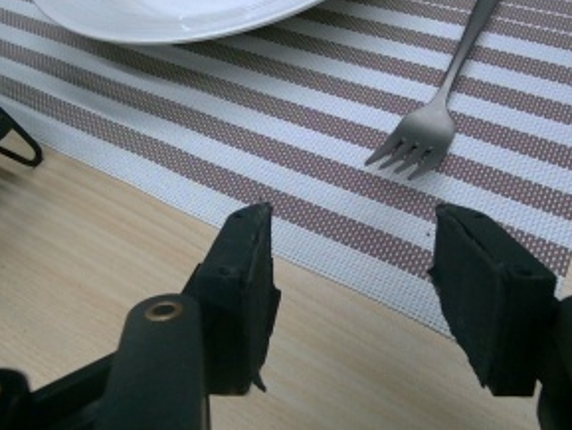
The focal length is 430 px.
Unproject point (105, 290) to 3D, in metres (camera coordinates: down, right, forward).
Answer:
(0.029, -0.069, 0.172)

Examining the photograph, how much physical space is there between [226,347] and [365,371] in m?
0.081

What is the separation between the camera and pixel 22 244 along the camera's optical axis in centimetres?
19.1

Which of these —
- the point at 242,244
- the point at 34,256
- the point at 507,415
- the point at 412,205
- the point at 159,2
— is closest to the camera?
the point at 242,244

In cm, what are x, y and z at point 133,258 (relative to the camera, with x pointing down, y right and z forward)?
(1.7, -6.1, 17.7)

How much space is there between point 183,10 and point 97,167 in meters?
0.104

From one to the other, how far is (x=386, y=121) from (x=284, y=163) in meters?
0.050

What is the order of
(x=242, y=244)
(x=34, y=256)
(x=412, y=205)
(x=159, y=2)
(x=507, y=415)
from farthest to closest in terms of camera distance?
(x=159, y=2) → (x=34, y=256) → (x=412, y=205) → (x=507, y=415) → (x=242, y=244)

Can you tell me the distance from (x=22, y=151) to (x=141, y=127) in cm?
6.0

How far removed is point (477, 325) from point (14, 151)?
0.742 ft

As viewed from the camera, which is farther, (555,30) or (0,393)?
(555,30)

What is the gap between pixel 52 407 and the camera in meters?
0.063

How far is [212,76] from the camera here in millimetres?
223

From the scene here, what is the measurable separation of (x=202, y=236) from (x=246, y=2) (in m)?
0.141

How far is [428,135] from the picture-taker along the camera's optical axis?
0.582 ft

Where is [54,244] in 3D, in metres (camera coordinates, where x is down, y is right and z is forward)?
(0.012, -0.097, 0.188)

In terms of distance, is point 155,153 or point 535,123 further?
point 155,153

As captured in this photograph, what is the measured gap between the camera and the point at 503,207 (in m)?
0.159

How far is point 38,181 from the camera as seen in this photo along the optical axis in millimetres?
208

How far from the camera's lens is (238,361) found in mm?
74

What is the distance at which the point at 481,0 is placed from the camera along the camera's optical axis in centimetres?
21.5

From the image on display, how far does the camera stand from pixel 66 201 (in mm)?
199

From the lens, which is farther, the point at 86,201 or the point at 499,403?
the point at 86,201
